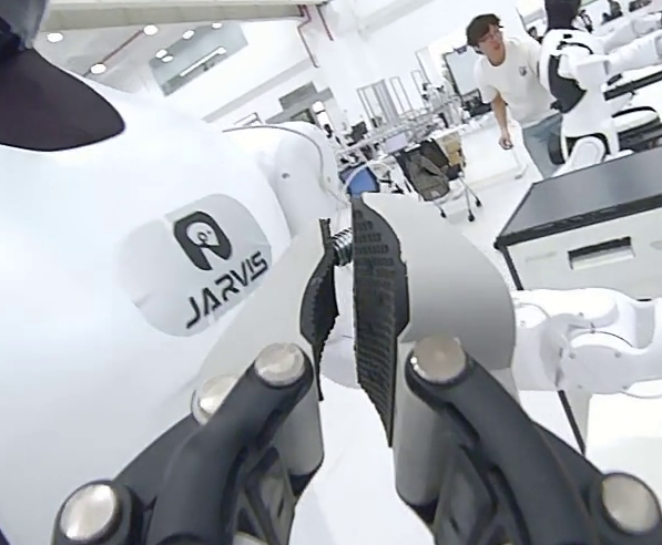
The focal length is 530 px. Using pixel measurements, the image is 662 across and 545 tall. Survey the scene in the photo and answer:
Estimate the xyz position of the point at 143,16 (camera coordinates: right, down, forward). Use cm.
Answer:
(-183.3, -244.6, 510.6)

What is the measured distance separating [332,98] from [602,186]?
5.495 meters

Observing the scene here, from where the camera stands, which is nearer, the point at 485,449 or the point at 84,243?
the point at 485,449

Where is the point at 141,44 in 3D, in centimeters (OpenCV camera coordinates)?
(-217.1, -254.2, 601.7)

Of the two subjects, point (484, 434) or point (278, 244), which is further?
point (278, 244)

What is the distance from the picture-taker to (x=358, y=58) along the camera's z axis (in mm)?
6162

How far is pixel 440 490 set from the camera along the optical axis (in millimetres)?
89

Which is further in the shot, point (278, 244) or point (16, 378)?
point (278, 244)

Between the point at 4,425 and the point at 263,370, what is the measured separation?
189 mm

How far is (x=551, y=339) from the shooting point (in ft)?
1.767

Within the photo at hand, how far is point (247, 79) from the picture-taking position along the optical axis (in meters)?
6.110

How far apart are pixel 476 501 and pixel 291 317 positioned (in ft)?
0.146

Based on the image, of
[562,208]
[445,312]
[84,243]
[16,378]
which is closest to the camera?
[445,312]

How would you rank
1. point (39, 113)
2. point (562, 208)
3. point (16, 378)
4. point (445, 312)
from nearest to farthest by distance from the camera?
point (445, 312)
point (16, 378)
point (39, 113)
point (562, 208)

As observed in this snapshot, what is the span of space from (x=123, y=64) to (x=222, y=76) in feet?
3.586

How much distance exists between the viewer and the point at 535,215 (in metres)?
1.025

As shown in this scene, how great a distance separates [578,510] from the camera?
0.214ft

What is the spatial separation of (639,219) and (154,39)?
6266 millimetres

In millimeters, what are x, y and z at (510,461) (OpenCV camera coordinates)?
(23, 26, 71)

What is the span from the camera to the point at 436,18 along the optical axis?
568.0 cm

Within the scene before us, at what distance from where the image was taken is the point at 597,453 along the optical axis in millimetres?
684

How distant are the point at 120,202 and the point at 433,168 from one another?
311.4cm

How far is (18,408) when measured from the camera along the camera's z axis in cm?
22.9
